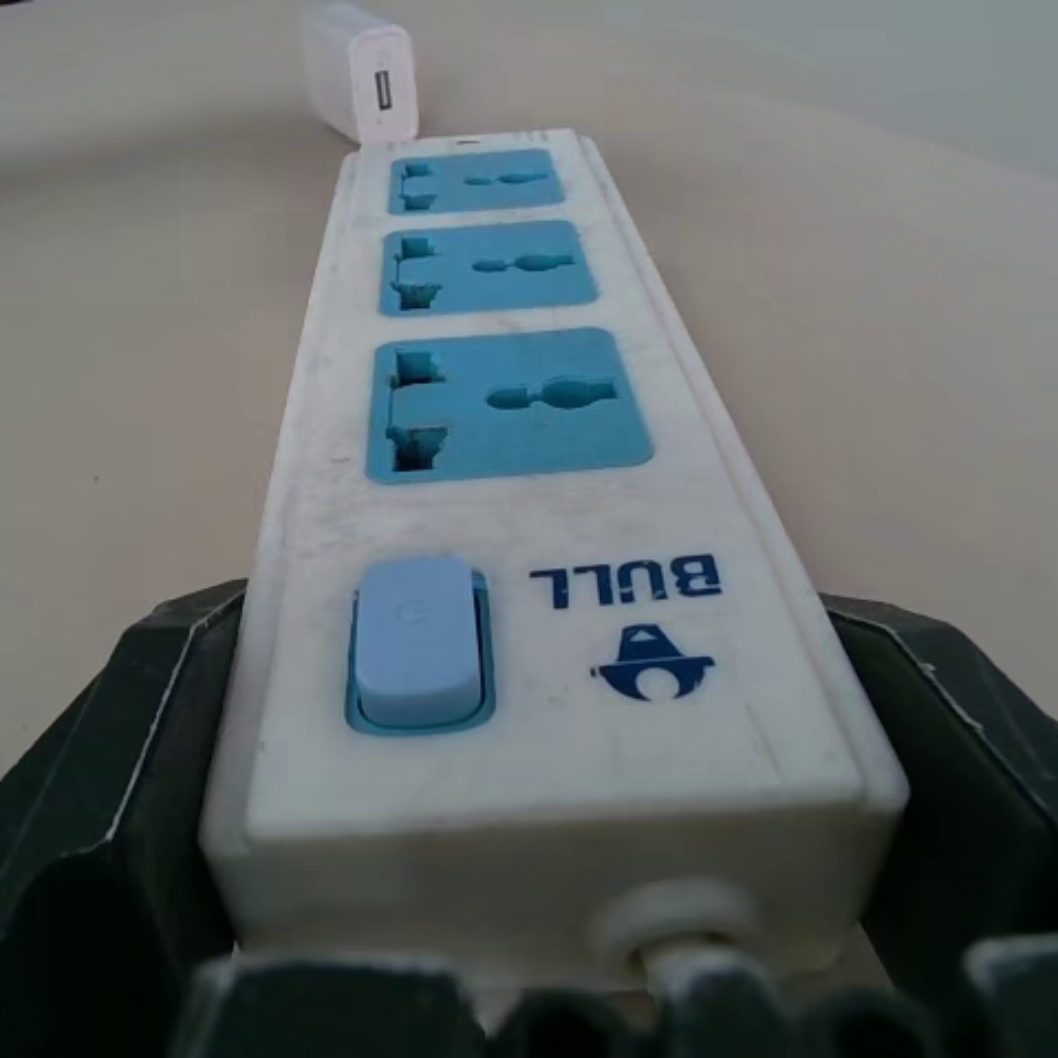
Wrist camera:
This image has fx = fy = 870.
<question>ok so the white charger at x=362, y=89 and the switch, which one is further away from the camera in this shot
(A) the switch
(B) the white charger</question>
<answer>B</answer>
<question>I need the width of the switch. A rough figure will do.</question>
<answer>10 mm</answer>
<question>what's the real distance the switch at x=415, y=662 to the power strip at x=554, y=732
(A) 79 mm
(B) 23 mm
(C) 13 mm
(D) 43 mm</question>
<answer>C</answer>
